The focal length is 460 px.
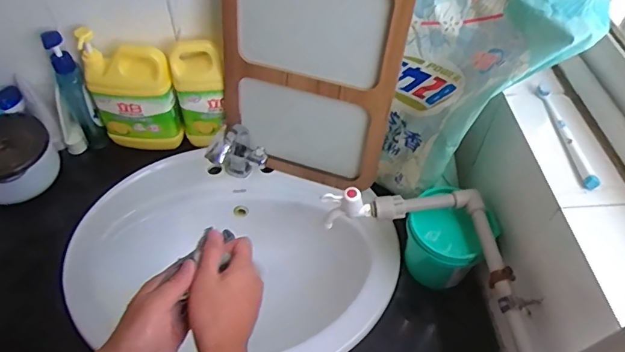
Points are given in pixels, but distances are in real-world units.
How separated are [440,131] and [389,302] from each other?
0.28 meters

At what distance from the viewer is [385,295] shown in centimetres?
75.5

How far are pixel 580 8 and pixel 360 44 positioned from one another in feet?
0.95

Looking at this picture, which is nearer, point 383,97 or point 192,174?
point 383,97

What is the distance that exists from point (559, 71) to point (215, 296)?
59.6 centimetres

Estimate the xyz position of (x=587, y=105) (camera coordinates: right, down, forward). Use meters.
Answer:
(0.388, -0.099, 0.653)

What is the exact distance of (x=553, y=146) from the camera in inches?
23.75

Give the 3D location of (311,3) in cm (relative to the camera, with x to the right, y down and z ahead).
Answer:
(-0.1, -25.4, 68.3)

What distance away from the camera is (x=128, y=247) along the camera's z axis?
0.84 m

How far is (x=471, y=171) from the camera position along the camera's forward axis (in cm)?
78.8

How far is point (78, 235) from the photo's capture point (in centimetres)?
81.6

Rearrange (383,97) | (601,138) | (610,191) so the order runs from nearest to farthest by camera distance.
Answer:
(610,191), (601,138), (383,97)

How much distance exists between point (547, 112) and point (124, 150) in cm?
78.0

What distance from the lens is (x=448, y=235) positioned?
0.74 m

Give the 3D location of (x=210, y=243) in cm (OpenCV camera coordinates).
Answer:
(-10.5, 6.9, 47.5)

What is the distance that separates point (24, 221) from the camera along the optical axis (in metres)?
0.87

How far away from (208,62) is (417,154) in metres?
0.41

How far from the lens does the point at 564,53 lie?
58.6 centimetres

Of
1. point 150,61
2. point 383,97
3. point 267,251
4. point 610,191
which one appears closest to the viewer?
point 610,191

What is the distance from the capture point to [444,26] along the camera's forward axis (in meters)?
0.71

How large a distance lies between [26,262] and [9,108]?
0.979 feet

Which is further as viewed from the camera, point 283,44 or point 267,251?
point 267,251

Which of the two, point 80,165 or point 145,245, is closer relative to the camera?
point 145,245
